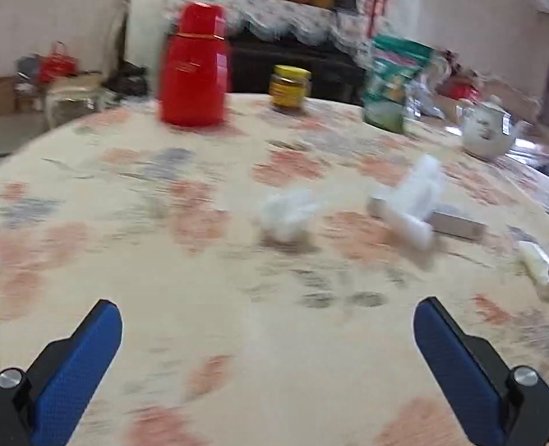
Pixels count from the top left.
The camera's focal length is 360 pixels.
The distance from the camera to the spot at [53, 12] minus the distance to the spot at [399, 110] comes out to 74.9 inches.
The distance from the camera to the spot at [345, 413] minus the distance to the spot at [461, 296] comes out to -4.7 inches.
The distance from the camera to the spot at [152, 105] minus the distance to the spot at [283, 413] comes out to 21.2 inches.
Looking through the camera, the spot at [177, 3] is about 77.5 inches away.
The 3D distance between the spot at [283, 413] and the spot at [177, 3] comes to 96.4 inches.
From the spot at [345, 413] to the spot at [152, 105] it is 28.7 inches.
